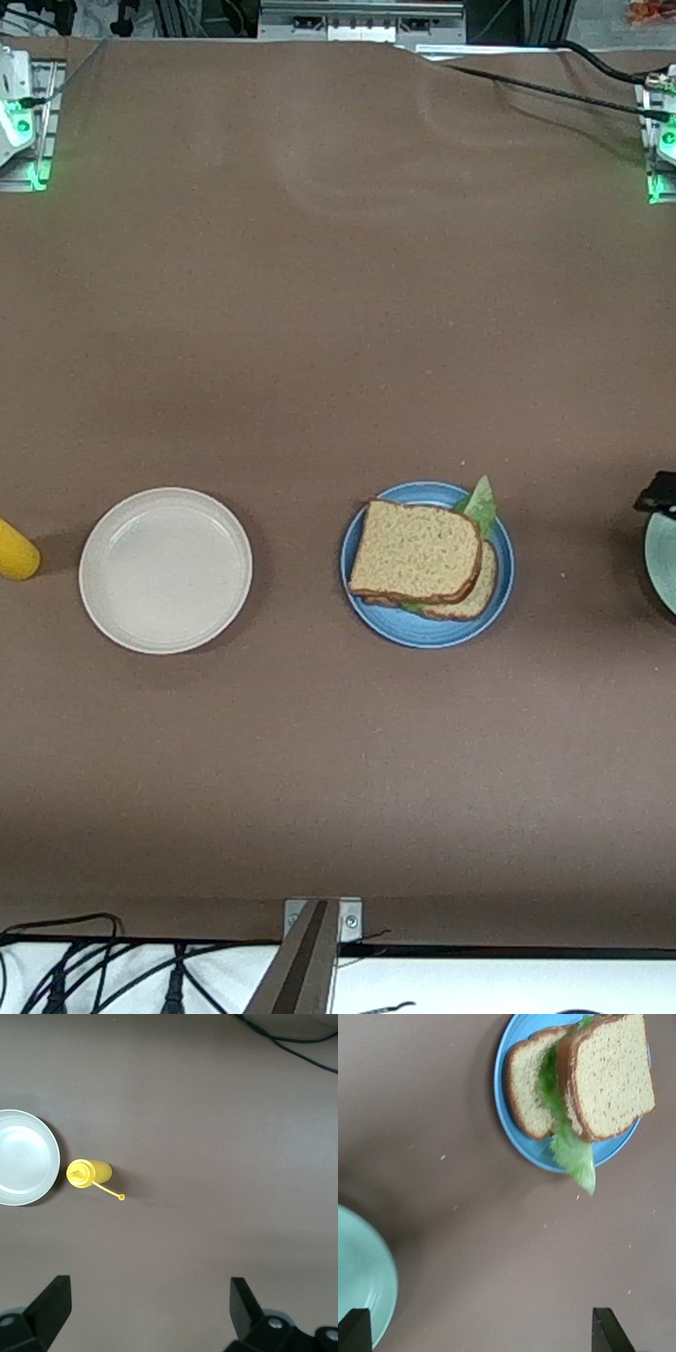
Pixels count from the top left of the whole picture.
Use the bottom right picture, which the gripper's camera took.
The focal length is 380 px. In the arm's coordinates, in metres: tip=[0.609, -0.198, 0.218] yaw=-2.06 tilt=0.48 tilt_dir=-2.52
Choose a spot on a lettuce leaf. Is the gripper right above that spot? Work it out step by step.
Lettuce leaf: at (575, 1145)
Going straight down, the gripper lands at: (396, 1180)
Offset right in the image ≈ 0.167 m
Offset up in the image ≈ 0.024 m
Image right, in the arm's axes = (cos(yaw), sin(yaw)) = (cos(-2.06), sin(-2.06)) = (-0.470, -0.883)
Image up, in the arm's axes = (-sin(yaw), cos(yaw)) = (0.883, -0.470)
Move = offset right · image right + offset up · image up = 0.167 · (-0.470, -0.883) + 0.024 · (0.883, -0.470) = (-0.057, -0.159) m
Goal = tip + move = (0.609, -0.198) + (-0.057, -0.159) = (0.552, -0.357) m
Length of the move = √((-0.057)² + (-0.159)²) = 0.169 m
Lined up (within 0.02 m)? 0.169 ≥ 0.02, so no
